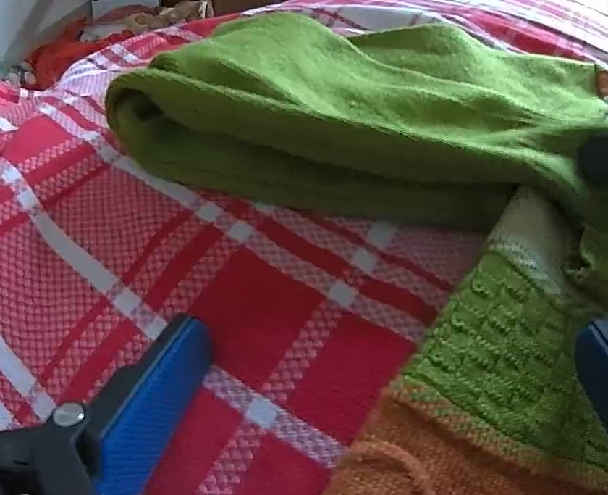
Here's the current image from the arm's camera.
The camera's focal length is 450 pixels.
Tell me the distance between the camera and the bed near (39, 225). I need it in cm.
Roughly 13.0 centimeters
Say the depth of point (601, 426). I need it in cm.
Roughly 9.1 centimeters
Give me the depth of point (206, 101). I need it in cm.
Roughly 13.0 centimeters
depth of point (80, 34)
I need it in cm.
Roughly 124.5 centimeters
Does the camera see point (176, 485) at a greater distance than point (599, 55)? Answer yes or no.
No
